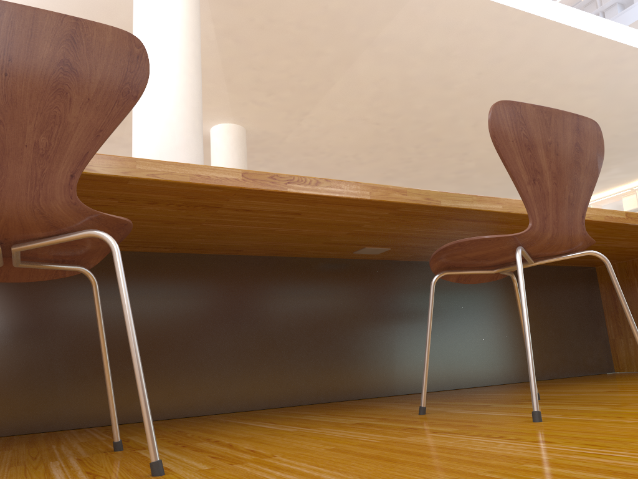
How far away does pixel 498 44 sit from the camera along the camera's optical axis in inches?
211

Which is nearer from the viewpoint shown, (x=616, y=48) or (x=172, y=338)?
(x=172, y=338)

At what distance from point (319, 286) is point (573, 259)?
1.33 m

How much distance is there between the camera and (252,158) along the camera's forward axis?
7.52 m

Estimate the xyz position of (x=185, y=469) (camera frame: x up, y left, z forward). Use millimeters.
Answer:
(-334, 195, 805)

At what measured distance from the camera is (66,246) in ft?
3.03

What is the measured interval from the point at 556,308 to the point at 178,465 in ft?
7.84

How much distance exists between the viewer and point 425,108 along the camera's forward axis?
21.4ft

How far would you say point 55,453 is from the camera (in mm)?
1115

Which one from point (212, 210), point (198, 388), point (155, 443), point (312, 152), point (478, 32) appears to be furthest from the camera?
point (312, 152)

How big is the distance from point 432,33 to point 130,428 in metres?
4.65

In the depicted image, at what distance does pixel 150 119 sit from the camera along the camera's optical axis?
327 cm

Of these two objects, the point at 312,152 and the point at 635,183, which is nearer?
the point at 312,152

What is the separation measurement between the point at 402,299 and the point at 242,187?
1.23 meters

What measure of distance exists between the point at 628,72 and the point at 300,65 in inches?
136

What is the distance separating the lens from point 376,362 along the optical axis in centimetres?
222

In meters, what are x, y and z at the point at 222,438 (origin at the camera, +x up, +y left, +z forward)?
(-0.42, 0.20, 1.16)

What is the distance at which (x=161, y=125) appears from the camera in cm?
326

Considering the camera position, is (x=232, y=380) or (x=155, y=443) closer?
(x=155, y=443)

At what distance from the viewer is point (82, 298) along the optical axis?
1.77 metres

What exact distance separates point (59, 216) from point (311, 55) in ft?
15.9

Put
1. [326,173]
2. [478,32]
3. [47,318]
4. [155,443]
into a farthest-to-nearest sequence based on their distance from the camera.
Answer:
1. [326,173]
2. [478,32]
3. [47,318]
4. [155,443]

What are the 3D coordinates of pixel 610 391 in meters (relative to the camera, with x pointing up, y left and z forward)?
(-0.46, -0.88, 1.66)
